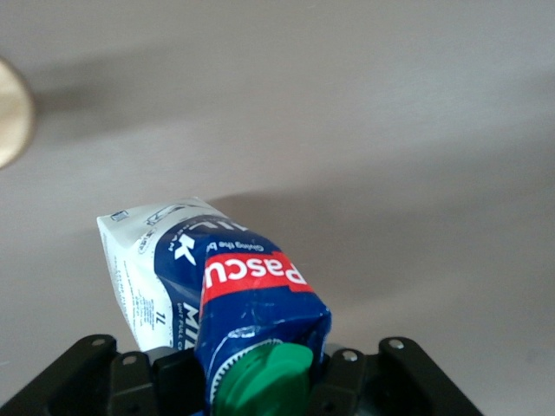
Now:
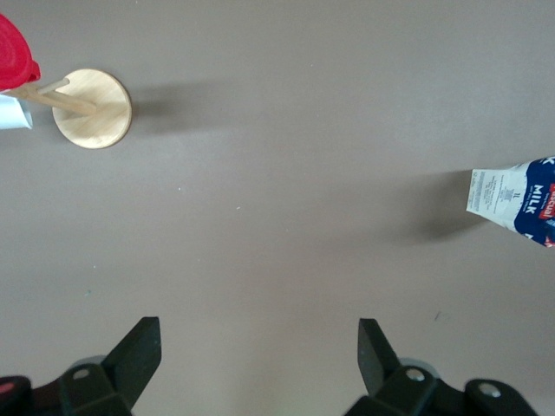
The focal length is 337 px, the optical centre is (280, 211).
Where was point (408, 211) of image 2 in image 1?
[479, 213]
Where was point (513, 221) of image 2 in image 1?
out of view
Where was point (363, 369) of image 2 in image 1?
on the gripper
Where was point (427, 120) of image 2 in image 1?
[492, 74]
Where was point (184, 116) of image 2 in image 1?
[120, 106]
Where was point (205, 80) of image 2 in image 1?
[146, 44]
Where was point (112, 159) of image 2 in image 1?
[11, 188]
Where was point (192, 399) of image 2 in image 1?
out of view
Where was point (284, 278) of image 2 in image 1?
hidden
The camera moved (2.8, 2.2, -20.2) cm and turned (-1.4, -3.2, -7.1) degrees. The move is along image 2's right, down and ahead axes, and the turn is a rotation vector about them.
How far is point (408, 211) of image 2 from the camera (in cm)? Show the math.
Same point in image 1: (479, 213)
Lens distortion: small
With the camera's turn undone = (479, 213) rotated by (1.4, 3.2, 7.1) degrees = (504, 231)
Shift in x = 504 - 408 = 96 px
Pixels from centre = 504 - 280 = 224 px
Depth = (focal length * move right - pixels from centre * move ahead) / shift = (337 * 2.8 - 224 * (-20.2)) / 96 = (943.6 - (-4524.8)) / 96 = 5468.4 / 96 = 57.0 cm
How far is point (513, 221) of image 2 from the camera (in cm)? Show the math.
Same point in image 1: out of view, so can't triangulate
Depth: about 46.4 cm
